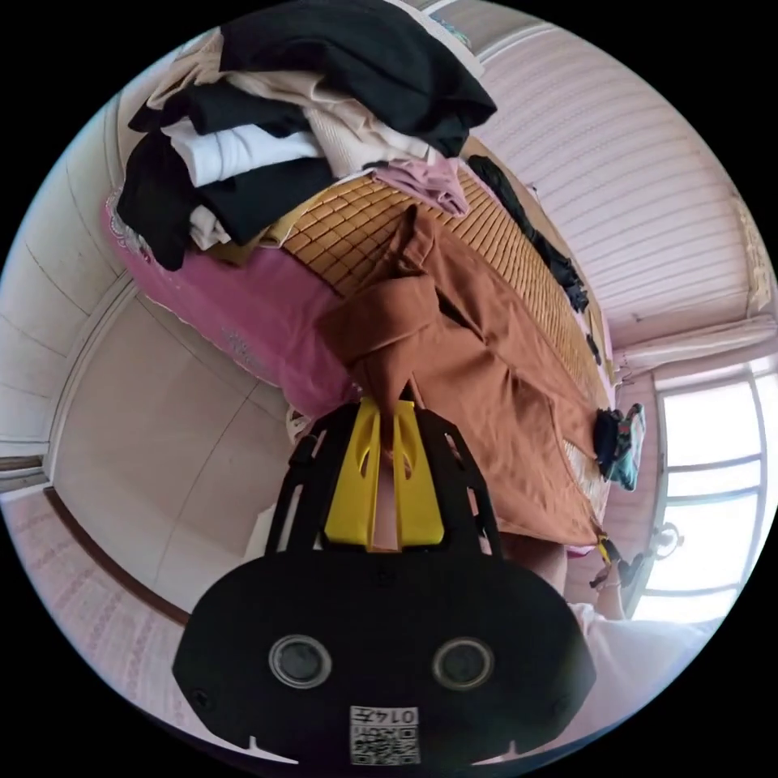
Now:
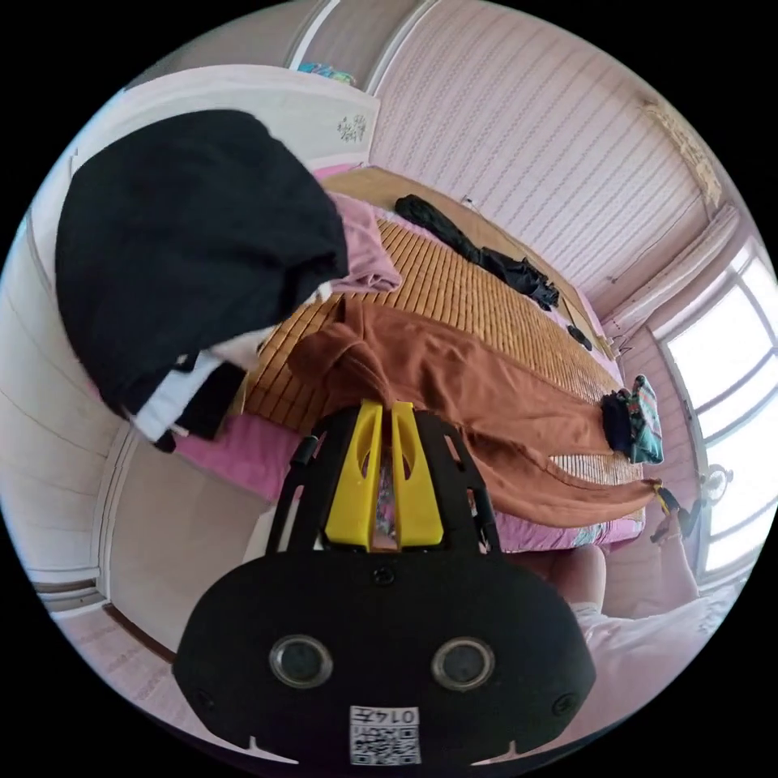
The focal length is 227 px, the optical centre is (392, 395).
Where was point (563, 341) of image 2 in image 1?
[581, 343]
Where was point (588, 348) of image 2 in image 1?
[598, 362]
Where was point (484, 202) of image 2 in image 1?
[548, 195]
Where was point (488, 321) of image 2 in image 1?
[528, 287]
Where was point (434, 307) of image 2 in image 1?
[488, 250]
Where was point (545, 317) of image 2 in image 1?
[572, 314]
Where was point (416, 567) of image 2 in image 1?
on the gripper
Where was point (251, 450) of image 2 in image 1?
[274, 289]
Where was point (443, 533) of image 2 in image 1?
on the gripper
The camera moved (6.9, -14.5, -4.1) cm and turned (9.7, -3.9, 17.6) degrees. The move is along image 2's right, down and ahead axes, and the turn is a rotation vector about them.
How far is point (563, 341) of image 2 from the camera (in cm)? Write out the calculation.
Same point in image 1: (581, 343)
Lens distortion: too large to triangulate
Depth by eye ≈ 100.7 cm
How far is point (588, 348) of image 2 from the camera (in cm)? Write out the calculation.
Same point in image 1: (598, 362)
Lens distortion: too large to triangulate
Depth by eye ≈ 116.3 cm
